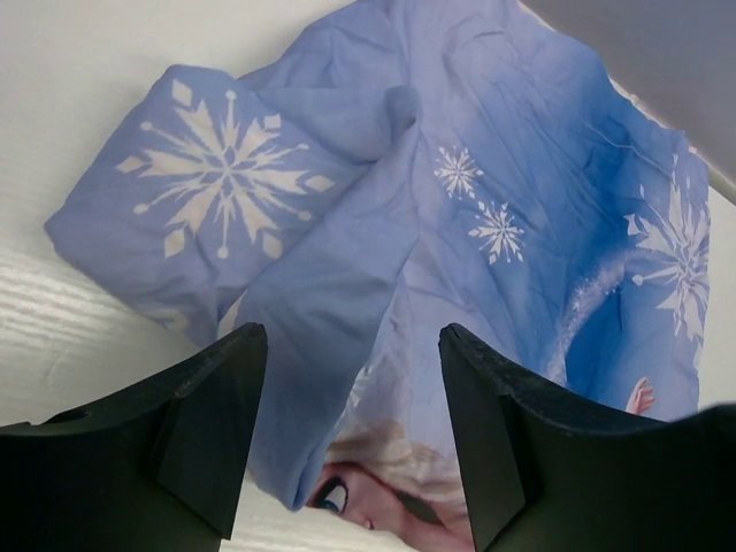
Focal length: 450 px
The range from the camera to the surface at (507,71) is 31.2 cm.
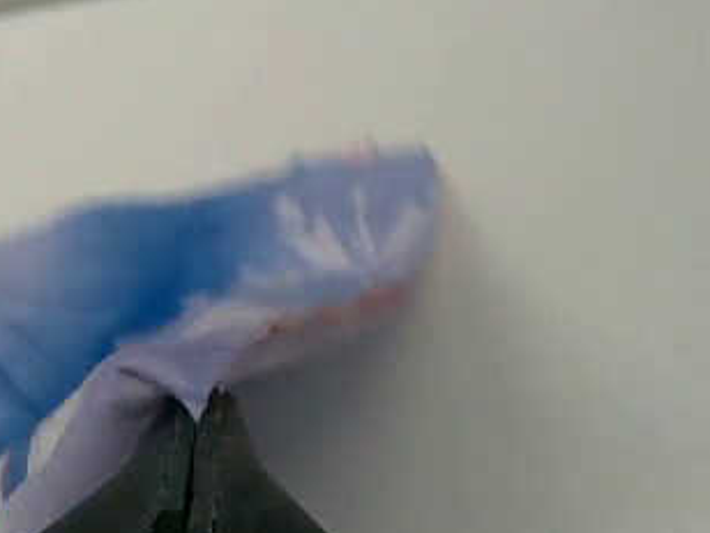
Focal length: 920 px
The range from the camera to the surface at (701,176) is 45.5 cm.
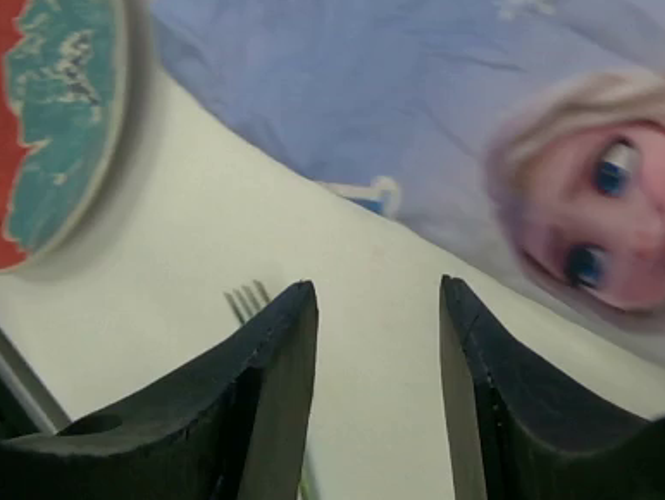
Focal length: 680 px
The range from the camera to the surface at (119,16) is 35.9 cm.
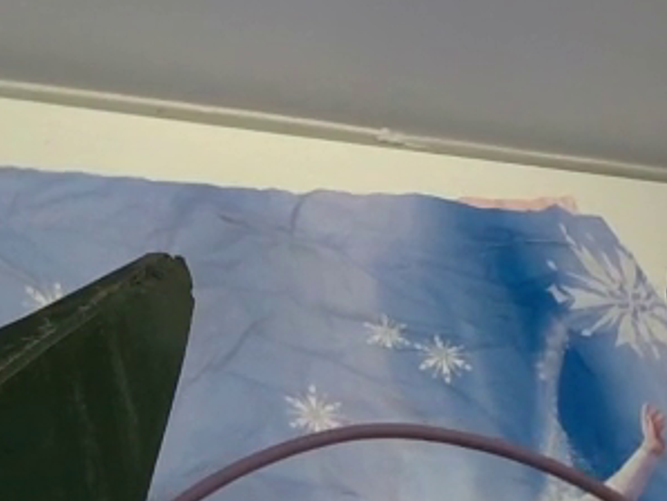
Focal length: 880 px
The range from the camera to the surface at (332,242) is 68.6 cm.
